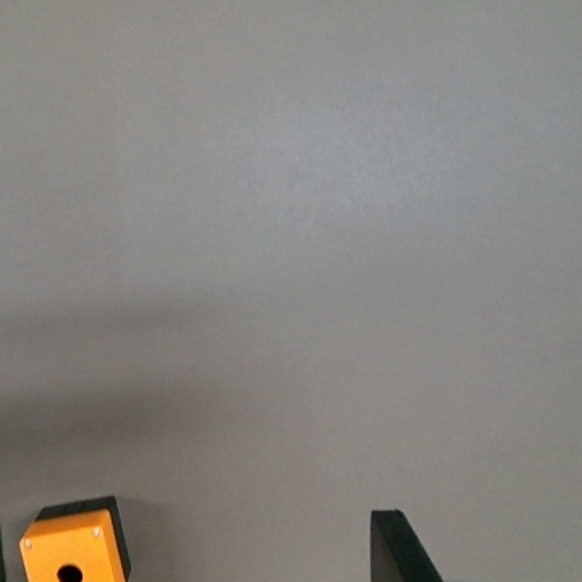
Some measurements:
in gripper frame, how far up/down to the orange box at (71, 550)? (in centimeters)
down: 19 cm
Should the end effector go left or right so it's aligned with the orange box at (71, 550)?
left
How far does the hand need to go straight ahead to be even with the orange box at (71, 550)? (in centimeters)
34 cm
